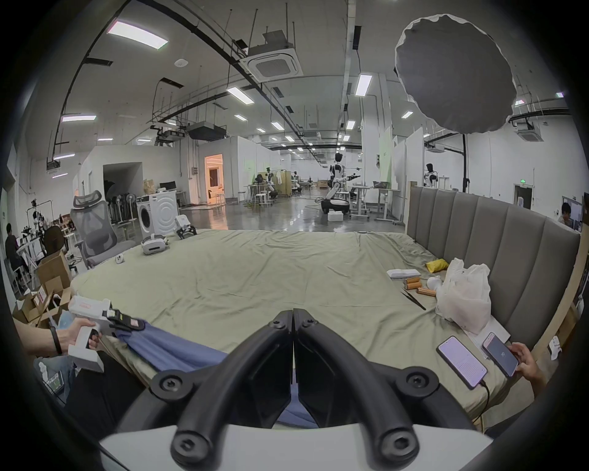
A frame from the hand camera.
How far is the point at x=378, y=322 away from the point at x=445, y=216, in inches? 25.0
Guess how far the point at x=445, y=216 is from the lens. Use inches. 24.7
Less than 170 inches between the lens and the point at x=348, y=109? No
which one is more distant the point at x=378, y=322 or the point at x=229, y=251 point at x=229, y=251
